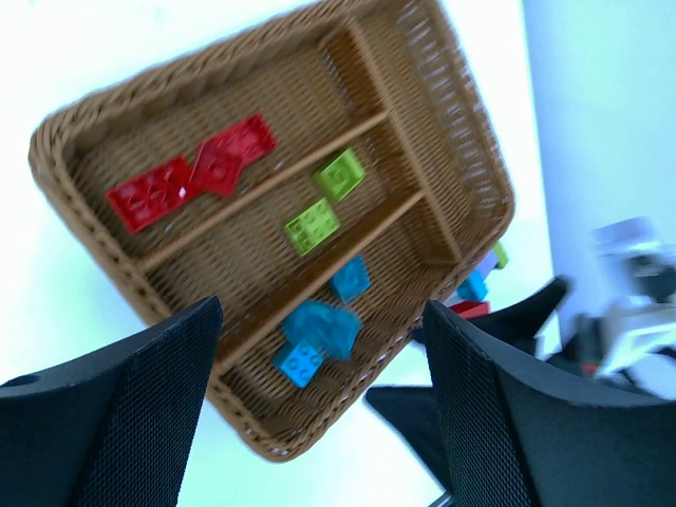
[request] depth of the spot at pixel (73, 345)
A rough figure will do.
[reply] approximately 29 centimetres
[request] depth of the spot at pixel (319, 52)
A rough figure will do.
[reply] approximately 39 centimetres
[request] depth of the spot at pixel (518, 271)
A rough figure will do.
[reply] approximately 60 centimetres
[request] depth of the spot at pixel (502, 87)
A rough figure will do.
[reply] approximately 57 centimetres
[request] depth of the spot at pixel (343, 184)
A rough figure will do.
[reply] approximately 39 centimetres
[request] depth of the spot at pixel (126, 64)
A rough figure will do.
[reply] approximately 30 centimetres
